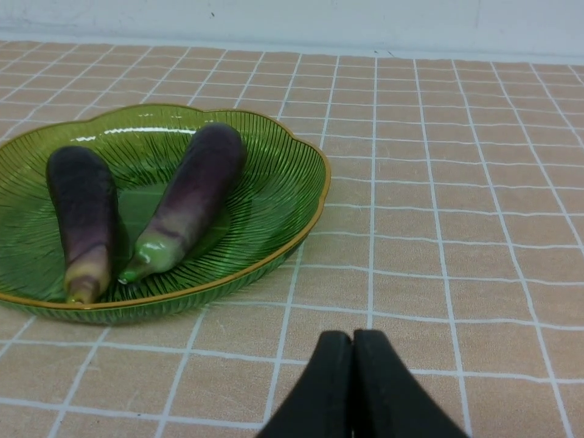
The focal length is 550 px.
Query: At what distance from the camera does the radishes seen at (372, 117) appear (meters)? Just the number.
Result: Not found.
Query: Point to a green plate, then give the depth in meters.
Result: (274, 183), 0.435 meters
